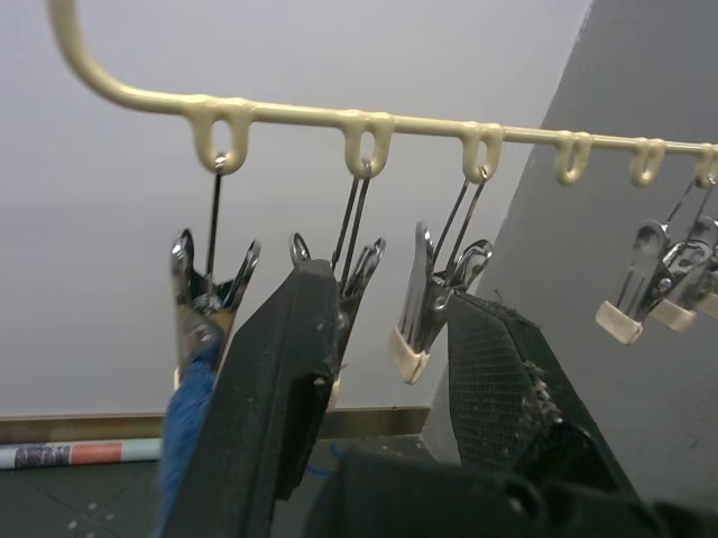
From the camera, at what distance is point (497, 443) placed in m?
0.07

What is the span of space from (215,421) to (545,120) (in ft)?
2.72

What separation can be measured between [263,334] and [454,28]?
2.355ft

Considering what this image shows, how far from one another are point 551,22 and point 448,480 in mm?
839

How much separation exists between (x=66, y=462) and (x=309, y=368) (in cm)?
91.0

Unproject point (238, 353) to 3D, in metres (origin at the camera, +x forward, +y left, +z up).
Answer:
(0.068, 0.019, -0.013)

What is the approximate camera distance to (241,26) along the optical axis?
0.57m

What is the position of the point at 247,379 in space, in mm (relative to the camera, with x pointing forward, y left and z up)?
(63, 16, -16)

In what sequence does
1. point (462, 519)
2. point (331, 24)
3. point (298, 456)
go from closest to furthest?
point (462, 519), point (298, 456), point (331, 24)

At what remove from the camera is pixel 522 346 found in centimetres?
7.4

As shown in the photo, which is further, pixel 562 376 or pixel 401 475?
pixel 562 376

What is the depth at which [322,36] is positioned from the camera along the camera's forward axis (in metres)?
0.61

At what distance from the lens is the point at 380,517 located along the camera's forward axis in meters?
0.04

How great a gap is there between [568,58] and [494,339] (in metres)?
0.82

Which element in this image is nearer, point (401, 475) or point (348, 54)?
point (401, 475)

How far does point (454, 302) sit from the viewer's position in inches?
3.91

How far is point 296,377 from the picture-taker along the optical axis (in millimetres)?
63

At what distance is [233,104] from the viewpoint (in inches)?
4.45

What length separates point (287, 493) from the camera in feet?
0.21

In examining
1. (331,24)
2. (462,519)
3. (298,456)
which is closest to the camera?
(462,519)

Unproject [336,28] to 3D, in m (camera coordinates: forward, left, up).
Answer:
(0.608, 0.031, 0.335)

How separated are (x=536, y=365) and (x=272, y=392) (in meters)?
0.04

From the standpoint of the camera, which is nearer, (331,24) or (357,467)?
(357,467)
